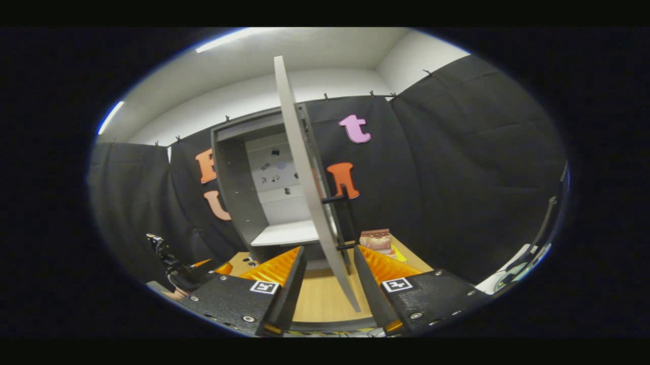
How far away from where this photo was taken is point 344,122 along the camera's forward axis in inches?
12.00

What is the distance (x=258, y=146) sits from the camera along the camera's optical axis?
259mm

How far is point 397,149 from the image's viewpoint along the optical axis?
31.3 cm

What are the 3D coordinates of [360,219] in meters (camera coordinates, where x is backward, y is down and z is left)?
(-0.326, 0.078, -0.073)

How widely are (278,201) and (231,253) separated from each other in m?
0.249

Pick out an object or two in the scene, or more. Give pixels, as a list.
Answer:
- door [308, 190]

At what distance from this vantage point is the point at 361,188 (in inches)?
12.64

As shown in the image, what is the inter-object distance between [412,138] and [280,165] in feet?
0.909

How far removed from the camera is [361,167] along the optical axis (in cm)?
31.7

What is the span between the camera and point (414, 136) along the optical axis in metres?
0.292

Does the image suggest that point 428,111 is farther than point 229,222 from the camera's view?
No

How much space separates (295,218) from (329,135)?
19.3cm

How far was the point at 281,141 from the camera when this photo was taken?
0.863ft

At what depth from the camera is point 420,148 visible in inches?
11.44

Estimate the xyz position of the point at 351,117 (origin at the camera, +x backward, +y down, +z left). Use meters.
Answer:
(-0.305, -0.164, -0.053)

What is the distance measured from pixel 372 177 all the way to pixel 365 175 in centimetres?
1.5
